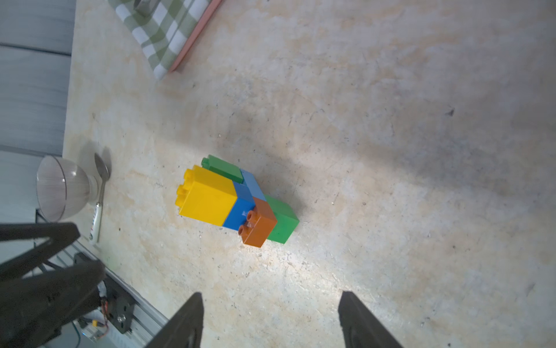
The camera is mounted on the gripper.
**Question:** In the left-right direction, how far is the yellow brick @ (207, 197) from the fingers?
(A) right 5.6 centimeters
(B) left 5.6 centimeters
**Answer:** (B) left 5.6 centimeters

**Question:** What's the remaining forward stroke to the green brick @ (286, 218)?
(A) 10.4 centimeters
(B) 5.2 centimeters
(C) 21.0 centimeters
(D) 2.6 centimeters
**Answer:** (A) 10.4 centimeters

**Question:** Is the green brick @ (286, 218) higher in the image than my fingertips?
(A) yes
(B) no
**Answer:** (A) yes

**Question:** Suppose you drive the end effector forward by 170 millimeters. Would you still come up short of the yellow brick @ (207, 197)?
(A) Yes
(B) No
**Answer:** (B) No

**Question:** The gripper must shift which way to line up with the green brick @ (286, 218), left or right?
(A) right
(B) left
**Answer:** (A) right

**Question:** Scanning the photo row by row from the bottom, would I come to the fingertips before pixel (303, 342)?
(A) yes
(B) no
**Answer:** (B) no

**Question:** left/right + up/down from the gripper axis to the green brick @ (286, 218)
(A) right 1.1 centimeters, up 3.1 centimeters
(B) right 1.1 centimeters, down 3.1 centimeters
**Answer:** (B) right 1.1 centimeters, down 3.1 centimeters

